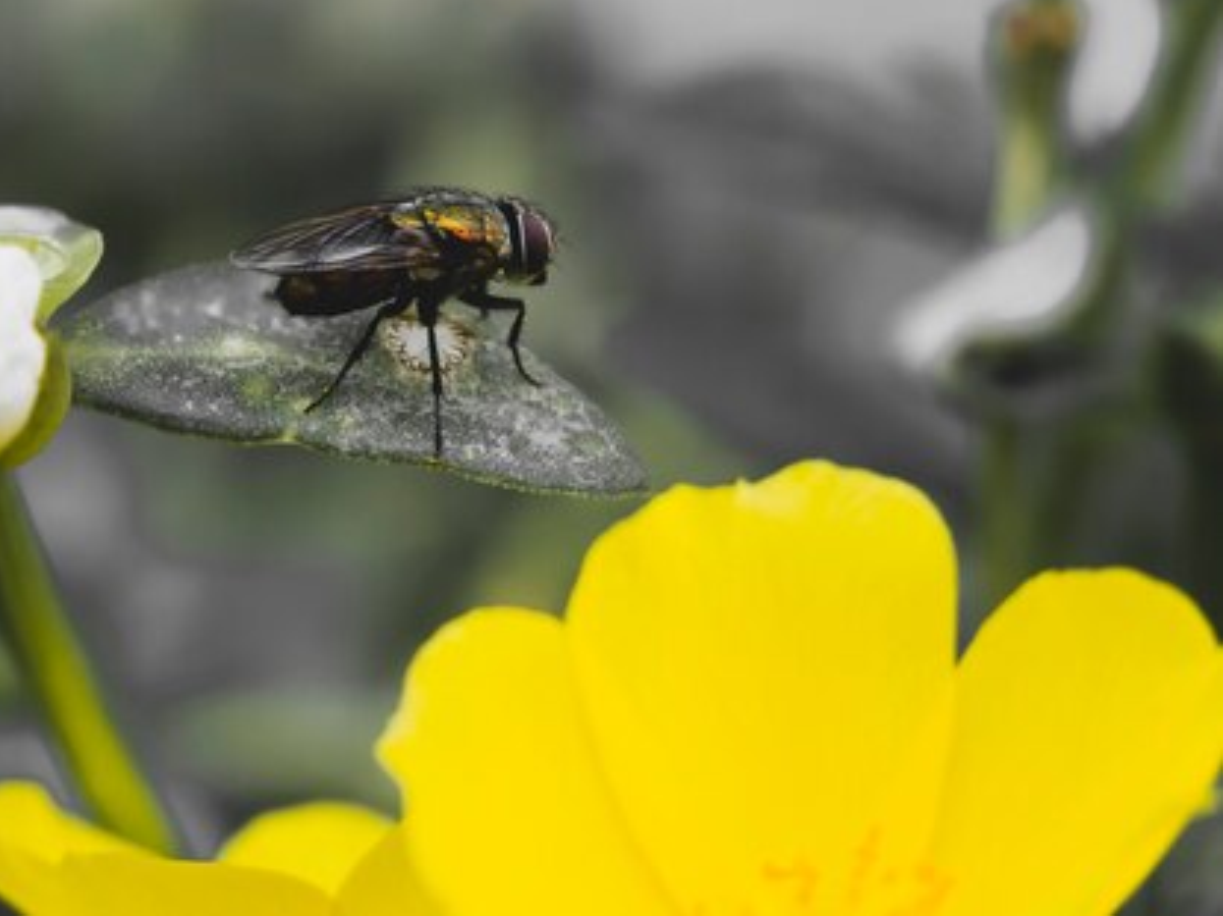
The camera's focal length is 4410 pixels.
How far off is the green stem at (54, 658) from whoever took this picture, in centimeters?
~12.1 centimeters
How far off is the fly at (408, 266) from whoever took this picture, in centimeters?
~12.4 centimeters
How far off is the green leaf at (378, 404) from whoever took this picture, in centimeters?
~12.1 centimeters
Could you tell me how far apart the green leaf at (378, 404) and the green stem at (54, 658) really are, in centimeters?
~1.1 centimeters
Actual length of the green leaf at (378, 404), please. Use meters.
~0.016 meters
